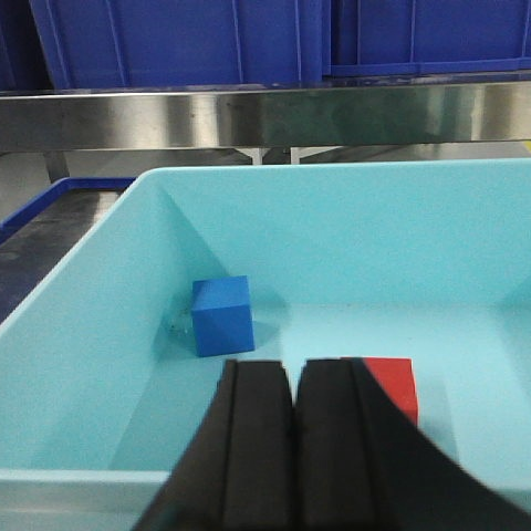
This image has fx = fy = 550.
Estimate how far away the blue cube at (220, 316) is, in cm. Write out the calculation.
Actual size ≈ 3.5 cm
Edges: (191, 320), (252, 312)
Size in the image = sqrt((252 - 191)^2 + (320 - 312)^2) = 62 px
Distance from the camera = focal length * actual size / size in the image = 550 * 3.5 / 62 = 31.0 cm
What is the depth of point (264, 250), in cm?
36.2
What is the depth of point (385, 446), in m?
0.080
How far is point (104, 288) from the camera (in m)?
0.271
